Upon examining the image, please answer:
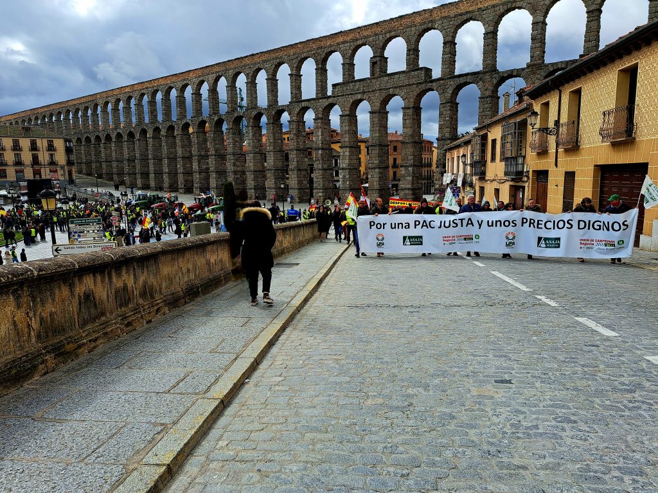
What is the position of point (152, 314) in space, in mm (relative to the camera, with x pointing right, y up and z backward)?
(-2435, -945, -6324)

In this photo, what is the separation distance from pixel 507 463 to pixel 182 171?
242 ft

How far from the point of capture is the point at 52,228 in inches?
533

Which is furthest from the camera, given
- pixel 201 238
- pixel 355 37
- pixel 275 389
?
pixel 355 37

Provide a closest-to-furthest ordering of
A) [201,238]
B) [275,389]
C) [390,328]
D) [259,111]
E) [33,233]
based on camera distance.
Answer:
[275,389]
[390,328]
[201,238]
[33,233]
[259,111]

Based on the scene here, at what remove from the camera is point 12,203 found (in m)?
62.4

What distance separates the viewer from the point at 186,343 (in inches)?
212

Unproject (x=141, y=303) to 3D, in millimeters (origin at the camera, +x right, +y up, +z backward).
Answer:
(-2508, -770, -6133)

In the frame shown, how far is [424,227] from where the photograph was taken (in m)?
13.8

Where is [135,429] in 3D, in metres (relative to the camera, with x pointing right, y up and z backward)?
(-1.42, -1.34, -3.37)

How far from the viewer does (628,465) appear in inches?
117

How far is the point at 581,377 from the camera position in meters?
4.38

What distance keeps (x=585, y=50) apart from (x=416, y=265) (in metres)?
34.0

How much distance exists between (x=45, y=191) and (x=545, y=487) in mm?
17001

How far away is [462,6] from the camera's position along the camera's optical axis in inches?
1656

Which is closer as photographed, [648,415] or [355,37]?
[648,415]

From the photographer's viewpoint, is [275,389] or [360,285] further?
[360,285]

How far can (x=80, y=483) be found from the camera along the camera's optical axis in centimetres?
274

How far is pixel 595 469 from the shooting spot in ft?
9.64

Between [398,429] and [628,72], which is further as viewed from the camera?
[628,72]

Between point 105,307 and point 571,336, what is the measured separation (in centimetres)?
565

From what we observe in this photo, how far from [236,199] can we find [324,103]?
45.6 m

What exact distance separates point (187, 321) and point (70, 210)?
121 feet
